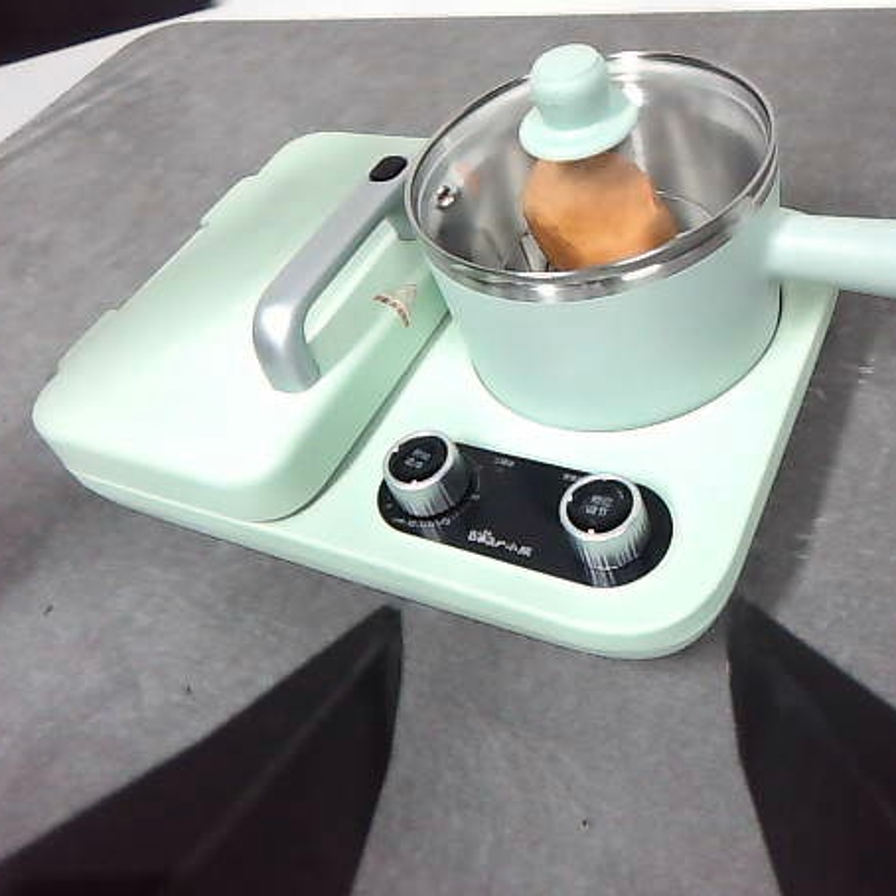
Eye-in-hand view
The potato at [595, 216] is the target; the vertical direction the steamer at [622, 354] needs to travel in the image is up.
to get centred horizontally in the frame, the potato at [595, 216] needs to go left.
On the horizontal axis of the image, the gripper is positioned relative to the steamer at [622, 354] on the left.
